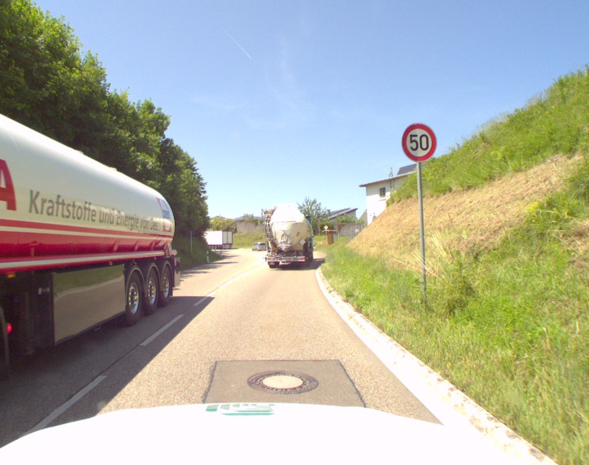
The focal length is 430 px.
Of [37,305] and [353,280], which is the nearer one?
[37,305]

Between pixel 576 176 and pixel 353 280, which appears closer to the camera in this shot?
pixel 576 176

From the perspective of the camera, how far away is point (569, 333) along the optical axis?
13.8ft

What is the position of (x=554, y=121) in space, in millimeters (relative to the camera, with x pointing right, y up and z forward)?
(6729, 2880, 12536)

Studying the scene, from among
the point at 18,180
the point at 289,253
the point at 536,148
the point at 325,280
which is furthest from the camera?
the point at 289,253

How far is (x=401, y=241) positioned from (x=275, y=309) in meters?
8.26

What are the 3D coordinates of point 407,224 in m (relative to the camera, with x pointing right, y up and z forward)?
(4.78, 0.34, 19.74)

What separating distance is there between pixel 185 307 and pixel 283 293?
3752 mm

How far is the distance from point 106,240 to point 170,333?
1.93m

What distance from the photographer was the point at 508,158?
14585 mm

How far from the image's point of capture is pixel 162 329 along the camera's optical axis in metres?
7.45

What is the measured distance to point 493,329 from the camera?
521 centimetres

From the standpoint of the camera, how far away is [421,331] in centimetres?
582

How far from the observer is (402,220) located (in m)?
21.9

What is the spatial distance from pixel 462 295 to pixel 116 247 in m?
5.84

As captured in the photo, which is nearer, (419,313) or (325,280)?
(419,313)

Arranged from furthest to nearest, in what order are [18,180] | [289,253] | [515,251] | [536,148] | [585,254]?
[289,253]
[536,148]
[515,251]
[585,254]
[18,180]

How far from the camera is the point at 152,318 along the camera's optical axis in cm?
853

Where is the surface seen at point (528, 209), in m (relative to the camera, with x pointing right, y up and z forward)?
(3.62, 0.35, 7.42)

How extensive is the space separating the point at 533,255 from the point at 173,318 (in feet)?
21.0

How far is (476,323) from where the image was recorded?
5.50 meters

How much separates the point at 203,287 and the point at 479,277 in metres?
10.4

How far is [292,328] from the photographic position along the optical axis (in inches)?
301
